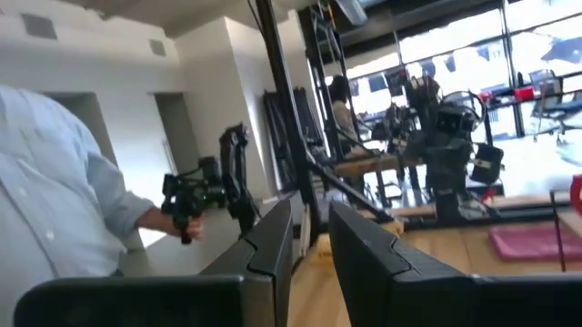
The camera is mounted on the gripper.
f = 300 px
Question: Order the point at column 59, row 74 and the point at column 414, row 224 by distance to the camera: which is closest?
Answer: point at column 414, row 224

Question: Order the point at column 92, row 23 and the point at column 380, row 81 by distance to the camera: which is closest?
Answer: point at column 92, row 23

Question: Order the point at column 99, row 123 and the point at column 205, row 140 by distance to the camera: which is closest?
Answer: point at column 99, row 123

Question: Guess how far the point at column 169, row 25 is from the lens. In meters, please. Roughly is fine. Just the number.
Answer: 4.7

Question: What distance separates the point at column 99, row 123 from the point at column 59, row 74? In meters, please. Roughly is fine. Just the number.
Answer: 0.7

